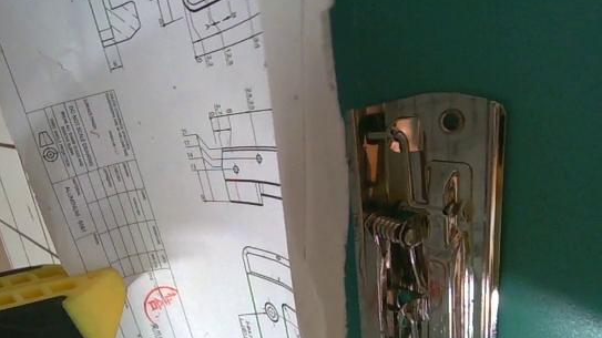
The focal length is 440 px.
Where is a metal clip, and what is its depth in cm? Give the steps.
Position in the image: (426, 153)
Endpoints: (355, 238), (498, 243)
Span in pixels = √((498 − 355)² + (243 − 238)²) = 143 px
Actual span ≈ 3.6 cm
Depth = focal length × actual span / span in pixels = 440 × 3.6 / 143 = 11.1 cm
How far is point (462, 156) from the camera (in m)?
0.10
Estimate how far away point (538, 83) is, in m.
0.08
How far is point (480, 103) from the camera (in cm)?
9.2
